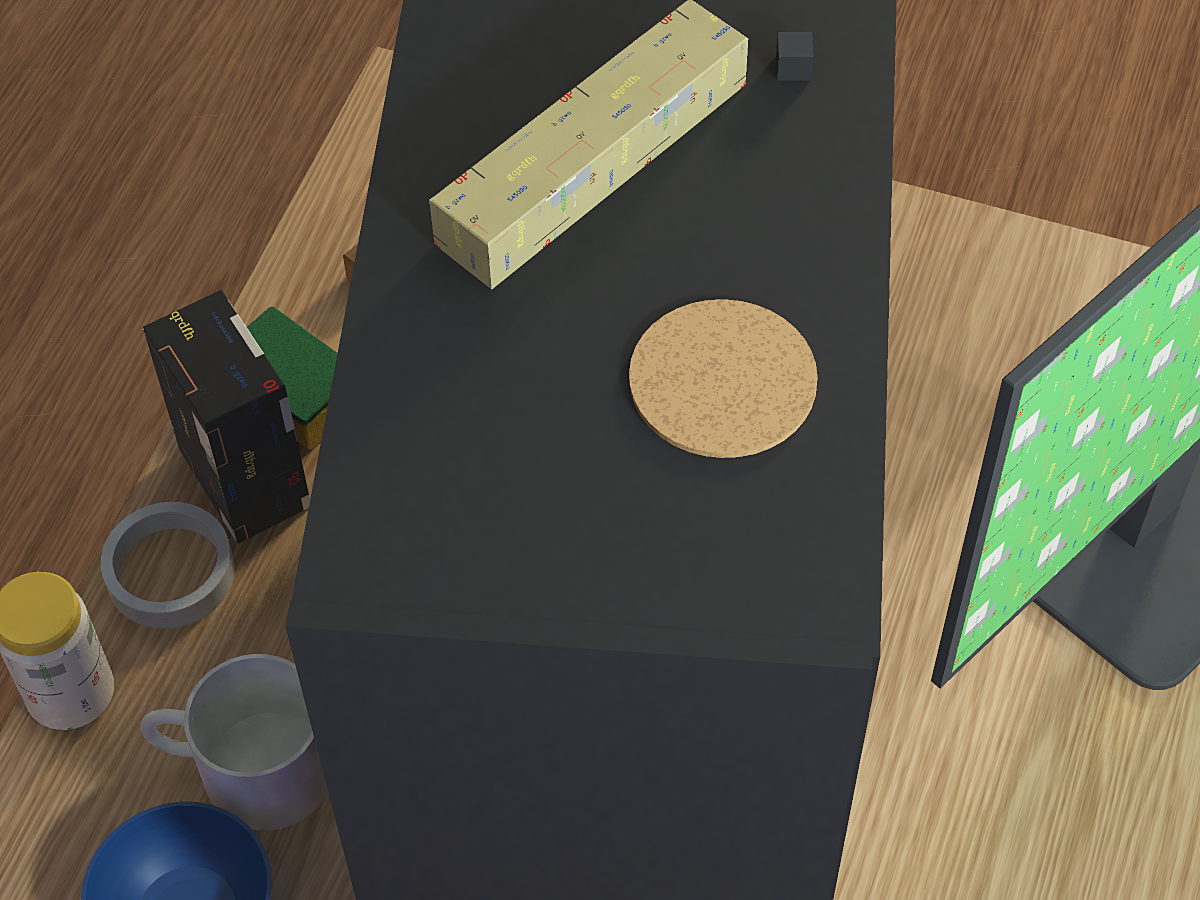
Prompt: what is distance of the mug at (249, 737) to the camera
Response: 1.60 m

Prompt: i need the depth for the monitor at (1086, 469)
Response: 1.39 m

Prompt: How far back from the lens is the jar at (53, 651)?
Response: 1.52 m

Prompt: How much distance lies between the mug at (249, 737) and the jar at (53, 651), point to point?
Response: 0.16 m

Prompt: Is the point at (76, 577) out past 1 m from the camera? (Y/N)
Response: Y

